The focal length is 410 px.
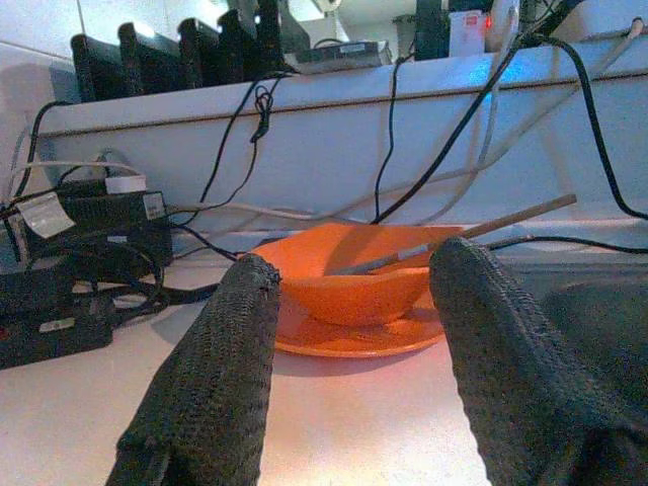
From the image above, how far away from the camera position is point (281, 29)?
0.535 metres

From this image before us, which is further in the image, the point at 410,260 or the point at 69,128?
the point at 69,128

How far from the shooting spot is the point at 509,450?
65mm

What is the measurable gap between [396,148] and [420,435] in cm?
36.3

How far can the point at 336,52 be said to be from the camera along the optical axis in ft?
1.461

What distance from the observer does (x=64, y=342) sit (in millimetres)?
329

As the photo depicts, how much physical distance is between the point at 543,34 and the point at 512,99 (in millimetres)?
74

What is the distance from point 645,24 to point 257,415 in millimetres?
523

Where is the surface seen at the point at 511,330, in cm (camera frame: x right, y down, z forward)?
(3.1, 1.3, 6.7)

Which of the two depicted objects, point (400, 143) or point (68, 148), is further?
point (68, 148)

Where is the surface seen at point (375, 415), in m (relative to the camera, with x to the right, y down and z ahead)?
(0.027, 0.090, 0.221)

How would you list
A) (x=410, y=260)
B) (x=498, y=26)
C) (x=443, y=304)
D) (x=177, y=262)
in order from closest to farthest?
1. (x=443, y=304)
2. (x=410, y=260)
3. (x=498, y=26)
4. (x=177, y=262)

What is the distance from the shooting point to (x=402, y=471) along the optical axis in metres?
0.181

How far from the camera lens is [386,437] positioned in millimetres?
202

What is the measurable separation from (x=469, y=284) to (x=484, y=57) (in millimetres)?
445

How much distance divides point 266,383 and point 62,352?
0.319 meters

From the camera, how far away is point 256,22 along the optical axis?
0.547m

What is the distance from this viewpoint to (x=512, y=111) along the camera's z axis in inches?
17.86

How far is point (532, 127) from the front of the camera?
0.453 meters

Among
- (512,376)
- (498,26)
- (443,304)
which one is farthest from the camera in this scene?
(498,26)

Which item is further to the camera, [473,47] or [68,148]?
[68,148]

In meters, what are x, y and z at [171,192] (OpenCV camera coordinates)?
(-0.219, -0.080, 0.579)

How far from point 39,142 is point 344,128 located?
1.474ft
